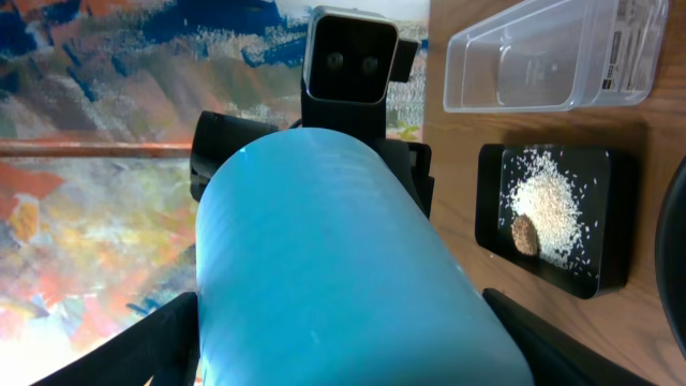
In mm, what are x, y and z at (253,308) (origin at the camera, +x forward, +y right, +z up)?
(67, -17, -23)

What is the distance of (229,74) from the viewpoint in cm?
92.3

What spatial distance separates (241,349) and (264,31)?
38.67 inches

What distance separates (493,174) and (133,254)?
948mm

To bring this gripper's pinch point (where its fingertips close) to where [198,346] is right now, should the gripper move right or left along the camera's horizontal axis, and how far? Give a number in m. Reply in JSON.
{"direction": "left", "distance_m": 0.037}

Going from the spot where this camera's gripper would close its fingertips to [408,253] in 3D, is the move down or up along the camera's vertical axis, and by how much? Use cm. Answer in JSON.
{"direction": "up", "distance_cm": 2.2}

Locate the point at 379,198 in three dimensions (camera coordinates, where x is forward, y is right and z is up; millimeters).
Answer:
(90, 10, -2)

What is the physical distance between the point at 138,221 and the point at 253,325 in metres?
1.045

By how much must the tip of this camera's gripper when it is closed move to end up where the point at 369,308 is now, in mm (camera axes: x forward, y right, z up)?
(-35, 5, 14)

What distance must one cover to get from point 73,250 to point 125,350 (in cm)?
112.6

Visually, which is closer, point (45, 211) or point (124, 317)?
point (45, 211)

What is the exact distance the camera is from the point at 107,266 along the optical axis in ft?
3.167

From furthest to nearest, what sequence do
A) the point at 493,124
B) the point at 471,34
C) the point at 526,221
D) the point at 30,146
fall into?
the point at 30,146
the point at 493,124
the point at 471,34
the point at 526,221

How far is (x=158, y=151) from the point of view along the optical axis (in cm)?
93.1

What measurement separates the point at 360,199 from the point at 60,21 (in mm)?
1109

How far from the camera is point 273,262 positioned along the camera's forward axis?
0.236 feet

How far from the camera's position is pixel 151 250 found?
3.206 feet

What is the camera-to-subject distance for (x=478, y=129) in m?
0.710

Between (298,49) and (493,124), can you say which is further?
(298,49)

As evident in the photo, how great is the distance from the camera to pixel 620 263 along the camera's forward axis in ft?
1.267

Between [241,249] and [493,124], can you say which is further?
[493,124]

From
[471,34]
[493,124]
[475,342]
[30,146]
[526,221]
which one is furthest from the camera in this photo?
[30,146]

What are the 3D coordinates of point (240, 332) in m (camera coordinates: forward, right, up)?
(0.066, -0.019, -0.027)

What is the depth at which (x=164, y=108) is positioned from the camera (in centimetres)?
91.4

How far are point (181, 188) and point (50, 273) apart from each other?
42.7cm

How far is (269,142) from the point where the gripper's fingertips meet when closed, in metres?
0.056

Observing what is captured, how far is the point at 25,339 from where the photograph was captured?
0.963 m
